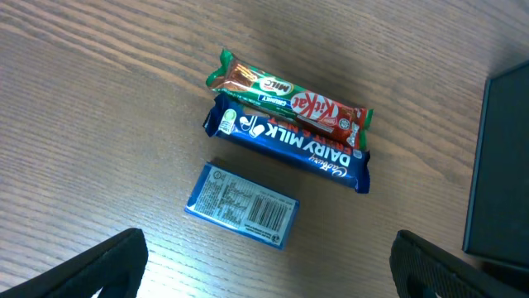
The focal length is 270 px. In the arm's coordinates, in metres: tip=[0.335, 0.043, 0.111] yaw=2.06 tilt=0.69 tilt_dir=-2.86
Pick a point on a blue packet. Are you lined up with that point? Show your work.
Blue packet: at (230, 201)
Spot straight below the gripper: (240, 226)
Offset right in the picture ≈ -0.008 m
Offset up in the picture ≈ 0.018 m
Picture right, in the arm's axes = (cos(yaw), sin(yaw)) = (cos(2.06), sin(2.06)) = (-0.470, 0.883)
Picture up, in the arm's axes = (-sin(yaw), cos(yaw)) = (-0.883, -0.470)
Move = offset right × picture right + offset up × picture up = -0.008 × (-0.470, 0.883) + 0.018 × (-0.883, -0.470) = (-0.012, -0.016) m
New position = tip + move = (0.335, 0.043) + (-0.012, -0.016) = (0.323, 0.027) m
Distance to move = √((-0.012)² + (-0.016)²) = 0.02000 m
Lined up (within 0.02 m)? 0.02000 ≥ 0.02, so no
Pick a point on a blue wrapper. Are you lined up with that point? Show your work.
Blue wrapper: at (240, 124)
Spot straight below the gripper: (240, 226)
Offset right in the picture ≈ -0.002 m
Offset up in the picture ≈ 0.077 m
Picture right, in the arm's axes = (cos(yaw), sin(yaw)) = (cos(2.06), sin(2.06)) = (-0.470, 0.883)
Picture up, in the arm's axes = (-sin(yaw), cos(yaw)) = (-0.883, -0.470)
Move = offset right × picture right + offset up × picture up = -0.002 × (-0.470, 0.883) + 0.077 × (-0.883, -0.470) = (-0.067, -0.038) m
New position = tip + move = (0.335, 0.043) + (-0.067, -0.038) = (0.268, 0.005) m
Distance to move = √((-0.067)² + (-0.038)²) = 0.077 m
Lined up (within 0.02 m)? 0.077 ≥ 0.02, so no
